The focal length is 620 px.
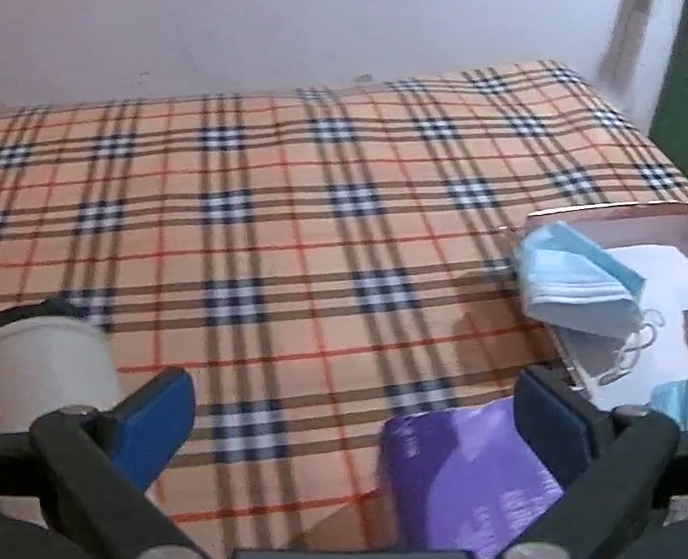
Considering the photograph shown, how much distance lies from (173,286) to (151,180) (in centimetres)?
12.7

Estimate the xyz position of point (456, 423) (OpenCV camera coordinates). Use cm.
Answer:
(4.6, 6.0, 25.1)

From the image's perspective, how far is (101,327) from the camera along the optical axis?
0.38 meters

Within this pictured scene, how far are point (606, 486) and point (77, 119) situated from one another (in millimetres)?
593

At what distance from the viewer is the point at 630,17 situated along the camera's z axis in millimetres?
1058

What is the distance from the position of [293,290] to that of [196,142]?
0.658ft

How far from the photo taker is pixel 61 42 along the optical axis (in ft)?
3.15

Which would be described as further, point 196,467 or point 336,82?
point 336,82

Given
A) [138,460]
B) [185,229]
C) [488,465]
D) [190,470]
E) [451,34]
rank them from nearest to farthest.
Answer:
[138,460] → [488,465] → [190,470] → [185,229] → [451,34]

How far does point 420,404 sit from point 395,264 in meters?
0.12

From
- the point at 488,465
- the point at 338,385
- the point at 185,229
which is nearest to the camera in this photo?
the point at 488,465

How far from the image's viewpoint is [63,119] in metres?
0.55

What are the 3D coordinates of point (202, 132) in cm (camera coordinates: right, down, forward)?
(-13.0, -13.2, 54.5)

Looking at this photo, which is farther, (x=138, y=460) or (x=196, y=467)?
(x=196, y=467)

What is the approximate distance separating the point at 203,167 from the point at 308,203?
99 millimetres

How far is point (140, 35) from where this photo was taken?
98.2 centimetres

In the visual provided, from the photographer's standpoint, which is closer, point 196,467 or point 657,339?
point 196,467

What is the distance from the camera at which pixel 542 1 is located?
3.361ft

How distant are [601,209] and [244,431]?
299 mm

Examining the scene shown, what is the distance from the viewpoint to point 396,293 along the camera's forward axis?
418 millimetres

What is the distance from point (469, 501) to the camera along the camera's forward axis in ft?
0.74

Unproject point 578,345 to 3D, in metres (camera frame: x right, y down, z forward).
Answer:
(0.145, 0.042, 0.367)

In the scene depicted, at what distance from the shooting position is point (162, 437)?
125mm
